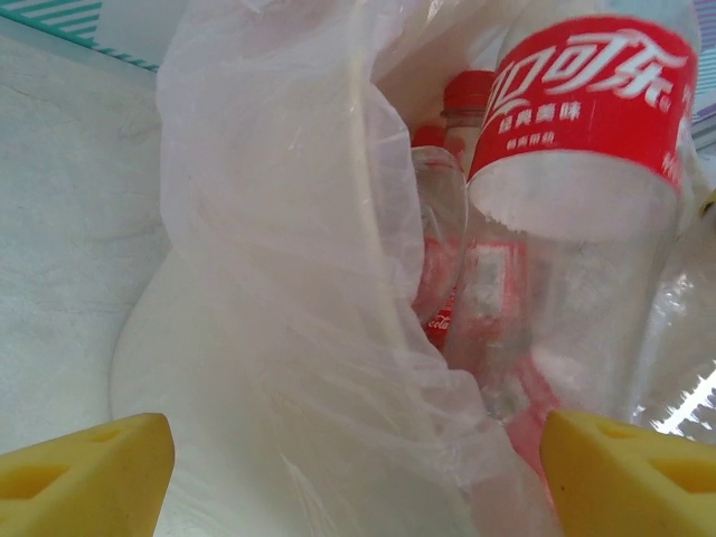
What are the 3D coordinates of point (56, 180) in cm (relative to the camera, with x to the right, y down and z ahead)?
(-21.2, -6.4, 31.2)

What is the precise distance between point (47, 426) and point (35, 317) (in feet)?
0.228

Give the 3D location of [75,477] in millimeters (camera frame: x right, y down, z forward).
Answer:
(-41, 31, 65)

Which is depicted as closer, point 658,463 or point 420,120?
point 658,463

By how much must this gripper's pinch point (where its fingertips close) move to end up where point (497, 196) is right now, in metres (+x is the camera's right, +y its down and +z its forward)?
(0.047, -0.060, 0.052)

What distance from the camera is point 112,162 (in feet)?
1.116

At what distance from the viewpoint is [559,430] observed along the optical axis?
0.280ft

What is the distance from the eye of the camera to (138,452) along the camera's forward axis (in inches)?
3.14

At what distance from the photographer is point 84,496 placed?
0.064 metres

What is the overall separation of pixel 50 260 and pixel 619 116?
13.01 inches

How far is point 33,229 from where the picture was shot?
0.963ft

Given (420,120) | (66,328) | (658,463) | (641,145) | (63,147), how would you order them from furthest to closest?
1. (63,147)
2. (66,328)
3. (420,120)
4. (641,145)
5. (658,463)

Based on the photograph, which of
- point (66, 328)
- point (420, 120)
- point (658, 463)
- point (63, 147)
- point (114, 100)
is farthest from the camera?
point (114, 100)

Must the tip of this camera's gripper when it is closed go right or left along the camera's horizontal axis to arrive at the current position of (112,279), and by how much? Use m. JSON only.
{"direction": "left", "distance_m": 0.173}

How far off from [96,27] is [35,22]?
43mm

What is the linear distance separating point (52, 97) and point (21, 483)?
350 mm

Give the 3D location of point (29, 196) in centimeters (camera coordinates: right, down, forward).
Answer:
(-22.1, -5.1, 29.9)

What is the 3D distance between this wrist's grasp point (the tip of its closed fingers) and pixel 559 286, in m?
0.085

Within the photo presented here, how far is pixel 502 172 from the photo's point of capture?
5.68 inches

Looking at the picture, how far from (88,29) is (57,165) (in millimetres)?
129

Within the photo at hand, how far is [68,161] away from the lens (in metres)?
0.321

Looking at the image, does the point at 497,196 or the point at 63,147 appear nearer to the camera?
the point at 497,196

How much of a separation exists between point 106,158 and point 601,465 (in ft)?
1.223

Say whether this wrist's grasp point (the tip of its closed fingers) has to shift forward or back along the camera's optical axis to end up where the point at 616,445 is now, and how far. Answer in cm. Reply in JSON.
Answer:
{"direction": "back", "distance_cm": 2.1}

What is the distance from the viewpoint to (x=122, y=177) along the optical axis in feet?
1.121

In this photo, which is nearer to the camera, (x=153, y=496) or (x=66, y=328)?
(x=153, y=496)

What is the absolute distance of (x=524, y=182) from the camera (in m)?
0.142
